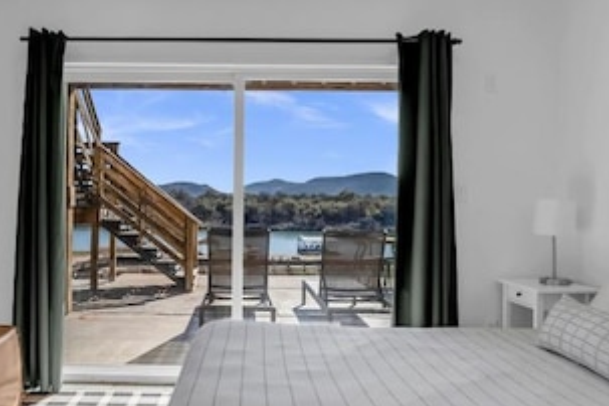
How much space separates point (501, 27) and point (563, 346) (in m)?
2.40

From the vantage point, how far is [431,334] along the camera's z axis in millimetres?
2432

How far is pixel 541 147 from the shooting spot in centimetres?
381

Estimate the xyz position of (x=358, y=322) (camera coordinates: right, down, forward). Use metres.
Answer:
(0.36, 0.84, 3.99)

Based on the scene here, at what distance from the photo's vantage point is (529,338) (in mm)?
2398

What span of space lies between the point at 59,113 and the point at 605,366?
310 centimetres

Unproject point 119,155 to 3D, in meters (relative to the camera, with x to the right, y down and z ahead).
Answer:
(-1.28, -0.32, 3.81)

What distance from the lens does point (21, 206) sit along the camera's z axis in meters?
3.36

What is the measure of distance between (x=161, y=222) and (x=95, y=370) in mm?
1093

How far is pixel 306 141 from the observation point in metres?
3.88

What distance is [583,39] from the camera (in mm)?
3569

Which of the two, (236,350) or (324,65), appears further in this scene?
(324,65)

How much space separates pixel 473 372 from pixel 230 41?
2575 millimetres

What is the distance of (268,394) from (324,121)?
258 centimetres

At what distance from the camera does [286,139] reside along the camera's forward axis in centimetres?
385

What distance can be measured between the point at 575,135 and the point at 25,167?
3.33 metres

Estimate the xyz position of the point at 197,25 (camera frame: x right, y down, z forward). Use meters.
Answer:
(-0.69, -1.12, 3.60)

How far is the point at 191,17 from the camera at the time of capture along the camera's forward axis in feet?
11.8

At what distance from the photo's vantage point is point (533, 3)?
3839 millimetres

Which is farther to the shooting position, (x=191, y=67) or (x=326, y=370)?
(x=191, y=67)
